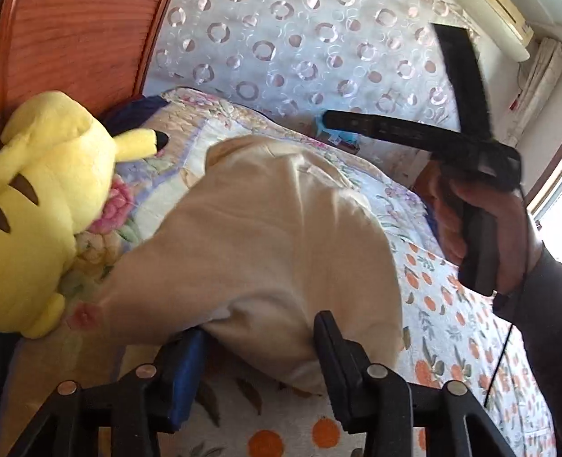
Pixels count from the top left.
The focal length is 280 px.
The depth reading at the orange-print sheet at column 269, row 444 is 10.7 centimeters.
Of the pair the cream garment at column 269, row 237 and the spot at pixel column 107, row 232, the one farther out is the spot at pixel column 107, row 232.
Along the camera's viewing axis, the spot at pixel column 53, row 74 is 35.9 centimeters out.
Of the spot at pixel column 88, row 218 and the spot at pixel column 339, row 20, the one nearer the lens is the spot at pixel column 88, row 218.
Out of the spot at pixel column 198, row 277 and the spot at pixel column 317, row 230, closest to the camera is the spot at pixel column 198, row 277.
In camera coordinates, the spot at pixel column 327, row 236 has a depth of 14.1 centimeters.
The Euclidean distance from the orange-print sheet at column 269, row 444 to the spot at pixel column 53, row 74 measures 67.4 centimeters.
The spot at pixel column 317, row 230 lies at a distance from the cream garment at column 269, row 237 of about 2.8 centimeters.
